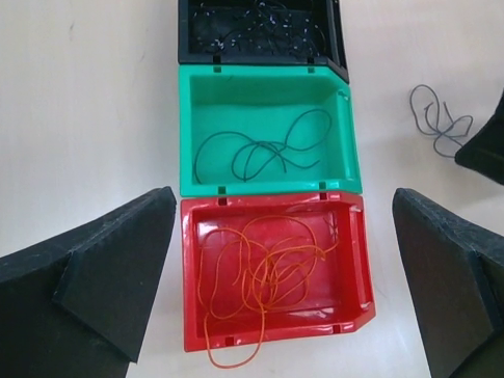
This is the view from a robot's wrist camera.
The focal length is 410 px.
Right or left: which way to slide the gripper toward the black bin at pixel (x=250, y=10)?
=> left
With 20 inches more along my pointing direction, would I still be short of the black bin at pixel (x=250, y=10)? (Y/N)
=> N
